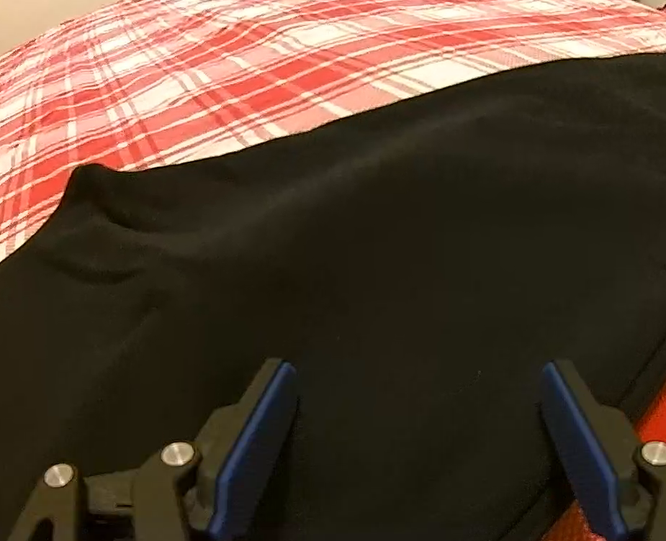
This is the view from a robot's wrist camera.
Is the separation between the surface at [338, 459] and the camera under 20cm? Yes or no?
Yes.
How much distance separates the camera from the surface at [659, 416]? In centimeters, please.
The surface at [659, 416] lies at roughly 11.6cm from the camera.
Range to the surface at [259, 56]? In centimeters, please.
The z-distance from the camera to the surface at [259, 56] is 36.5cm.
How much distance separates the camera from the surface at [423, 108]? In centimeters, please.
The depth of the surface at [423, 108] is 22.2cm.
Camera-to-surface at [330, 34] range? In centimeters, please.
From the look of it, the surface at [330, 34] is 38.6cm from the camera.
Is it the surface at [73, 119] or the surface at [466, 483] that's farther from the camera?
Of the surface at [73, 119] and the surface at [466, 483], the one with the larger depth is the surface at [73, 119].
Based on this photo, what's the distance between the surface at [338, 459] and the surface at [423, 108]? In centimeters, please.
A straight line from the surface at [338, 459] to the surface at [423, 108] would be 18.2cm long.
